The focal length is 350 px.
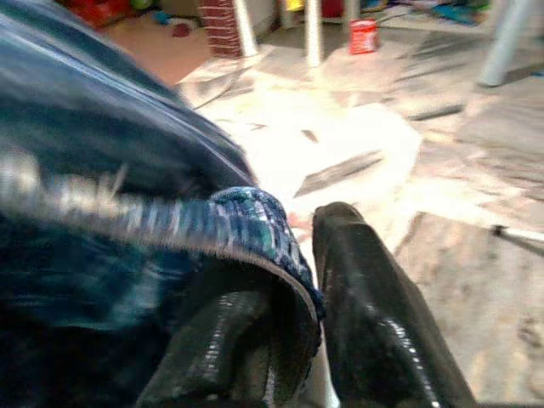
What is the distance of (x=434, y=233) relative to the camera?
949 mm

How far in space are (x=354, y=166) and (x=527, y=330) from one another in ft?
2.098

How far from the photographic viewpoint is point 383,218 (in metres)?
1.005

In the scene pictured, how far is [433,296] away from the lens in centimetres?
84.1

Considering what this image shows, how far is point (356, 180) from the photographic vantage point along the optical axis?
1.119 meters

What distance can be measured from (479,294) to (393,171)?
17.75 inches

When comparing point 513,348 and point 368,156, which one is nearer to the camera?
point 513,348

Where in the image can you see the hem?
(256, 224)

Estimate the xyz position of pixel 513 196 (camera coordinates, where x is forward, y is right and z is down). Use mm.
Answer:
(991, 697, -11)

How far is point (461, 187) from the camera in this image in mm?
1039

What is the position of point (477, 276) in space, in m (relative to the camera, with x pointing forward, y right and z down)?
(0.857, 0.511, 0.190)

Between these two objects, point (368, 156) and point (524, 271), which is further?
point (368, 156)

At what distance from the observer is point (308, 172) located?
3.858 ft

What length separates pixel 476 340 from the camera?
2.524 feet

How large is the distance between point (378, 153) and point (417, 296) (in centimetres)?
119.2

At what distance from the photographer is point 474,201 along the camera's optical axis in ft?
3.278

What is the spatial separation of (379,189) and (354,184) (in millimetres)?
81
